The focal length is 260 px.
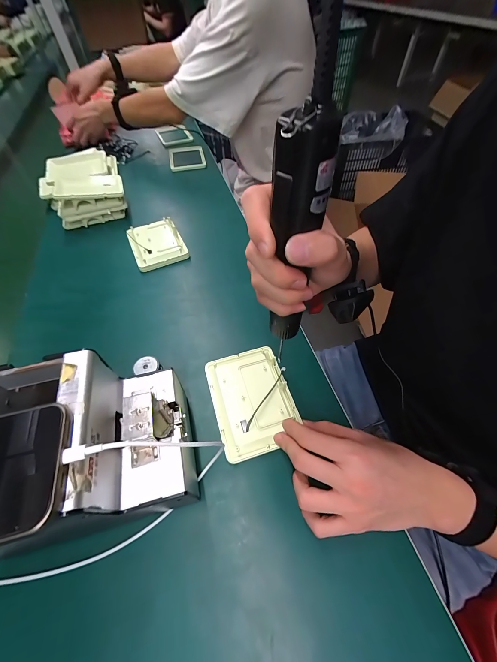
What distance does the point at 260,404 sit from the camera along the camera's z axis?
0.328m

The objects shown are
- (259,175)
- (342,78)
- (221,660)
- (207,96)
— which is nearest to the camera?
(221,660)

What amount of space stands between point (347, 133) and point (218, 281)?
180.3 centimetres

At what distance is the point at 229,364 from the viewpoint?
0.365m

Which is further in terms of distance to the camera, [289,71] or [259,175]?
[259,175]

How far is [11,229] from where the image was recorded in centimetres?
84.5

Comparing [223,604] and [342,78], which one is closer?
[223,604]

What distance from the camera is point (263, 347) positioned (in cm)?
38.5

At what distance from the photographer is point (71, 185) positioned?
58.8 centimetres

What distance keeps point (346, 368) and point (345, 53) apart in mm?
2058

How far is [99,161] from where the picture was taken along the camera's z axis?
0.642 metres

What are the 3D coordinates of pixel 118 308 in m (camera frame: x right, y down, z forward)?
(-0.218, -0.039, 0.442)

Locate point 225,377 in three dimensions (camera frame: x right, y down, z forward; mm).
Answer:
(-31, 63, 353)

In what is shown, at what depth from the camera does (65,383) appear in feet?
0.696

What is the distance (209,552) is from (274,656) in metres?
0.090

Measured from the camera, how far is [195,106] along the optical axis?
65.5 cm

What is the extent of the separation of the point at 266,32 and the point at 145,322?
69.6 cm

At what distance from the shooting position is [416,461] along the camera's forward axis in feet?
0.867

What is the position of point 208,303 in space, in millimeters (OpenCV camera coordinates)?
(-68, -46, 449)

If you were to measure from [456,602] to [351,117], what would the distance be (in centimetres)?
228.0

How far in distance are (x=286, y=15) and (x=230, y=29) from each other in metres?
0.151

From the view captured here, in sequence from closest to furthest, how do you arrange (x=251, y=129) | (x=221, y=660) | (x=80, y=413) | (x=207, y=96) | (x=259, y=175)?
(x=80, y=413)
(x=221, y=660)
(x=207, y=96)
(x=251, y=129)
(x=259, y=175)

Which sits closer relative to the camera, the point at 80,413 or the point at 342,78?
the point at 80,413
